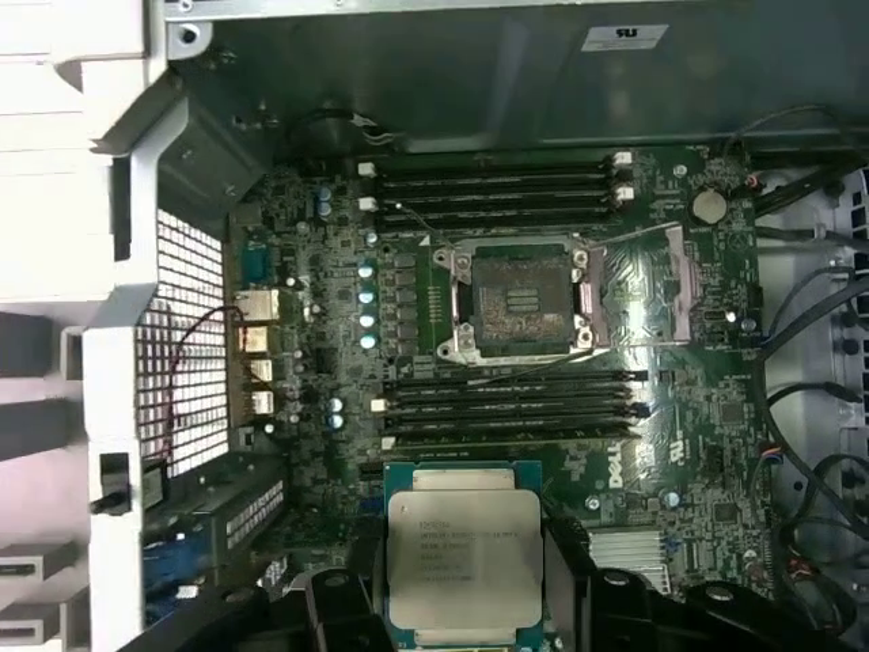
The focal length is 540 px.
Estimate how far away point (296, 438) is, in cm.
31.8
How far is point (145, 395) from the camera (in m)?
0.194
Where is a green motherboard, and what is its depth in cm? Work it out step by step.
Pixel: (550, 309)
Edges: (243, 386), (749, 369)
Apparent size = √((749 − 243)² + (386 − 369)²) = 506 px
True size ≈ 29.7 cm
Distance from the camera = focal length × true size ÷ apparent size = 540 × 29.7 ÷ 506 = 31.7 cm
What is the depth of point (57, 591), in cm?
32.6
